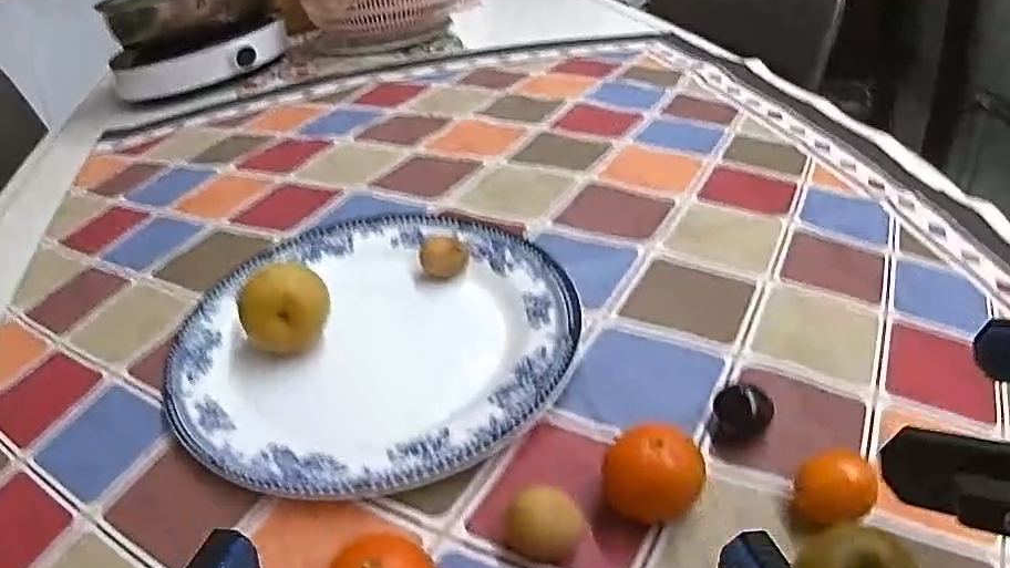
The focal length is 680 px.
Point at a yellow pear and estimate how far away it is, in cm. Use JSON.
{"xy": [284, 307], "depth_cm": 32.5}
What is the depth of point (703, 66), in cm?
67.9
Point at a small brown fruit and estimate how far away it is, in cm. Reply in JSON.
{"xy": [442, 257], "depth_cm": 37.6}
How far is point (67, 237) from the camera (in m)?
0.50
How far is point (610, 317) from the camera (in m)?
0.36
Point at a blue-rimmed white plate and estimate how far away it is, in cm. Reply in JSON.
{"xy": [387, 404], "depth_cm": 31.6}
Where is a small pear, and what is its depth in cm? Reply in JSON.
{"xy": [544, 523], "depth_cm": 23.9}
